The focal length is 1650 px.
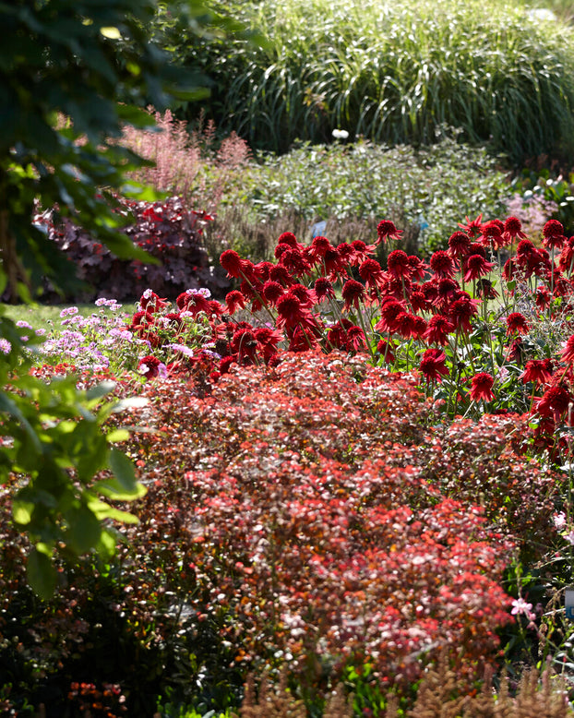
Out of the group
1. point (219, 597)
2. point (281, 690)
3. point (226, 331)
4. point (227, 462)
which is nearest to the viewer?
point (281, 690)

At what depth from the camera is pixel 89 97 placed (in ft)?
8.75

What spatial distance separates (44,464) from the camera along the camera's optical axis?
12.0 feet

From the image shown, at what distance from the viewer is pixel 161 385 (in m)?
6.18

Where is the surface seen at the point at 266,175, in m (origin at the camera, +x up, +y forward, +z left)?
(2.16, 19.41, 0.24)

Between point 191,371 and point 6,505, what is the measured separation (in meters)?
3.18

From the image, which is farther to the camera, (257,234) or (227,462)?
(257,234)

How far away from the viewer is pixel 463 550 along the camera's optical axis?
4.24 m

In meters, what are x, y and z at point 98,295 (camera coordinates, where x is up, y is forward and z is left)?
(0.58, 15.09, 1.73)

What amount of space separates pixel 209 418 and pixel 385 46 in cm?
2000

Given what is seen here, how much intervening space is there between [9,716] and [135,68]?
79.6 inches

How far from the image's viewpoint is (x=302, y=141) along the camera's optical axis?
2289 cm

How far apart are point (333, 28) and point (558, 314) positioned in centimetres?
1889

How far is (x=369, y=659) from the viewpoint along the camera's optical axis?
14.2ft

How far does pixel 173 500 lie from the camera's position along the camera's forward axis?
204 inches

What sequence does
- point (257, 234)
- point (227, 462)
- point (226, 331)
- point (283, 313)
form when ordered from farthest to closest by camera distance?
point (257, 234) > point (226, 331) > point (283, 313) > point (227, 462)

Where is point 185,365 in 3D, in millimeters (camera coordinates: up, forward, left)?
(-36, 8562, 531)

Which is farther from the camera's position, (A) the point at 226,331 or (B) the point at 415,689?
(A) the point at 226,331

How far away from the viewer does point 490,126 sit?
2430cm

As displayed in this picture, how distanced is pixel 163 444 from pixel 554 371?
2216mm

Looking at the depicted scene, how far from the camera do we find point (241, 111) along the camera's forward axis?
2505 centimetres

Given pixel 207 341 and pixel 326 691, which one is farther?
pixel 207 341

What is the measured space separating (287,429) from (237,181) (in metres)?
13.7
